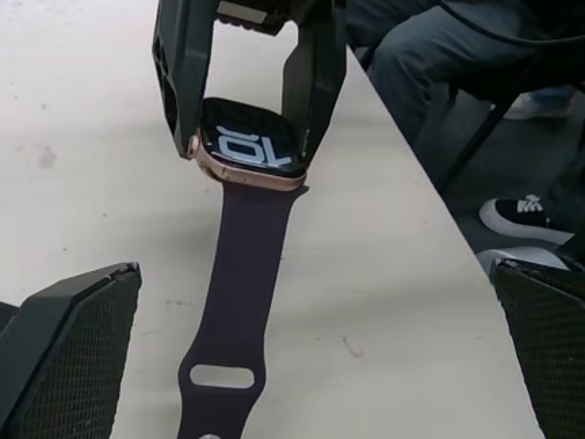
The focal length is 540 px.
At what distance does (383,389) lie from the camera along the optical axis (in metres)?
0.201

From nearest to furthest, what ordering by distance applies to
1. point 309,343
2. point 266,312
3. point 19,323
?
point 19,323
point 266,312
point 309,343

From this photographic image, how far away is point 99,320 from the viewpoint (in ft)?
0.263

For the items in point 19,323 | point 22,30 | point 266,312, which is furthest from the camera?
point 22,30

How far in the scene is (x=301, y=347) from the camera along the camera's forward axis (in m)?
0.212

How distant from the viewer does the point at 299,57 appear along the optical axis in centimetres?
19.4

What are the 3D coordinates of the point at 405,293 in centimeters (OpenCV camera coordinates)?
(5.0, 3.3, 23.7)

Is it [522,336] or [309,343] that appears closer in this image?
[522,336]

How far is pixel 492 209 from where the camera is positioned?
45.40 inches

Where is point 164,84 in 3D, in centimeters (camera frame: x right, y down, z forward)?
(-4.0, -4.2, 16.6)

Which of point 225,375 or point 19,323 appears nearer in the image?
point 19,323

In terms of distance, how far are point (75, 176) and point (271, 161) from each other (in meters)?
0.158

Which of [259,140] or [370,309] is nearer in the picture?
[259,140]

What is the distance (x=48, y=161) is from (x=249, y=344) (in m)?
0.191

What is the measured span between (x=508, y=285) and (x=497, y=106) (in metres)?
0.993

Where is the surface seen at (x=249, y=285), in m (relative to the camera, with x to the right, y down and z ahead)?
(-0.013, 0.019, 0.155)

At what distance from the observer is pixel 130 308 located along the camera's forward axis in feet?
0.319

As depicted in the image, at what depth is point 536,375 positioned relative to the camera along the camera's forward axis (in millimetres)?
87

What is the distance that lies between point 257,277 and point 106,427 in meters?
0.078

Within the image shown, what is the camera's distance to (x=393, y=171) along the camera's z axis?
30.0 cm

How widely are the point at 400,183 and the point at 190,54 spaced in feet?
0.538

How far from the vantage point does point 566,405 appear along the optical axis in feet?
0.261

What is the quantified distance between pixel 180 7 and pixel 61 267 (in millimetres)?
131
